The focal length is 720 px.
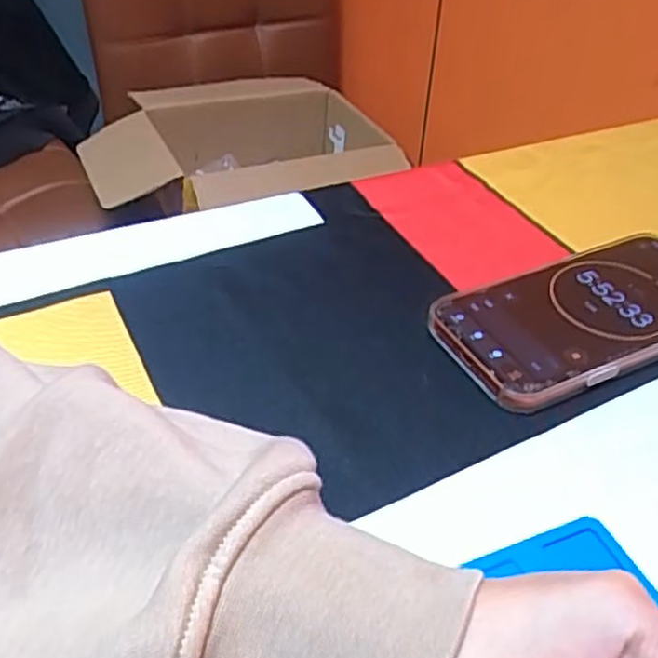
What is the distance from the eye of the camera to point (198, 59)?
1186 mm

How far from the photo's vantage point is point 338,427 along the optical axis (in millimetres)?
315

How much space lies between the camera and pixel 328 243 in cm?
43.9

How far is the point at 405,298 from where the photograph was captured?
1.274ft

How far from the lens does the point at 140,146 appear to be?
0.943 metres

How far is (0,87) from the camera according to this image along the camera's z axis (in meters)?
1.169

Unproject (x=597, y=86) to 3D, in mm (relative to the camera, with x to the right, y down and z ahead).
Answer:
(496, -447, 1339)

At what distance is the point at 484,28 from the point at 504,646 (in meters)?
1.232

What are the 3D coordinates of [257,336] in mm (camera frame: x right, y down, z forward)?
(-36, 4, 360)

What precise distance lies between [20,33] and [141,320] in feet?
3.338

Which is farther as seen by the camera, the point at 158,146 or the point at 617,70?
the point at 617,70

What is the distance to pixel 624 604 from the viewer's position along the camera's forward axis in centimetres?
18.1

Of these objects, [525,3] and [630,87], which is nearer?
[525,3]

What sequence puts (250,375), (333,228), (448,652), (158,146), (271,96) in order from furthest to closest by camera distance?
(271,96)
(158,146)
(333,228)
(250,375)
(448,652)

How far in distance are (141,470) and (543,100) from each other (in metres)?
1.349

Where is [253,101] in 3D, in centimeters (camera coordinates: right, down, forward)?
(-10.9, -32.9, 107.2)

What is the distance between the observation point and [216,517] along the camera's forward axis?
0.647ft

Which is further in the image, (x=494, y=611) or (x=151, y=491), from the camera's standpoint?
(x=151, y=491)

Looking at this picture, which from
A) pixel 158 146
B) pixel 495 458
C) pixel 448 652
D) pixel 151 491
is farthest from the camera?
pixel 158 146

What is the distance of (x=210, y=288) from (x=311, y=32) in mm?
962

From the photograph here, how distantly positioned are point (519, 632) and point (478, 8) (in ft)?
3.937

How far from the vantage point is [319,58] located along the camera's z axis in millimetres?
1261

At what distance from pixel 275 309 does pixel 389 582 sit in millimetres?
207
